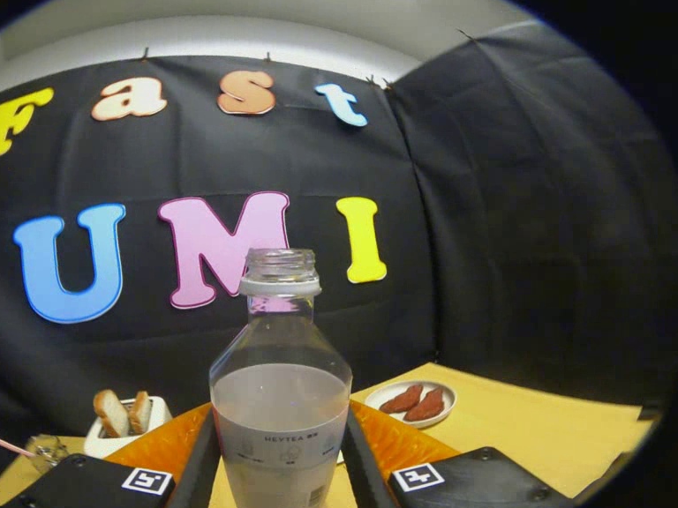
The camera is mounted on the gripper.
**What distance is the white square dish seen at (100, 442) from the camera at? Answer in a sentence.**
From the viewpoint of this photo, the white square dish seen at (100, 442) is 18.4 cm away.

**Now find how far the small white plate seen at (449, 392) is from point (477, 138). Answer in a sentence.**
The estimated distance from the small white plate seen at (449, 392) to point (477, 138) is 99.8 cm.

**depth from camera for the bottle seen at (281, 397)
Answer in a sentence.**
From the viewpoint of this photo, the bottle seen at (281, 397) is 8.8 cm away.

**Tell me which of point (116, 268) and point (160, 437) sits nearer to the lens. Answer in a sentence.**
Of point (116, 268) and point (160, 437), nearest the camera position is point (160, 437).

**Looking at this photo, is the small white plate seen at (449, 392) or point (478, 360) farther from where the picture was taken? Answer in a sentence.**
Checking the small white plate seen at (449, 392) against point (478, 360), the farther from the camera turns out to be point (478, 360).

**camera-to-point (477, 138) minus camera-to-point (385, 469)? Answer in a sentence.**
How much farther point (477, 138) is than point (385, 469) from the camera: 88.3 cm.

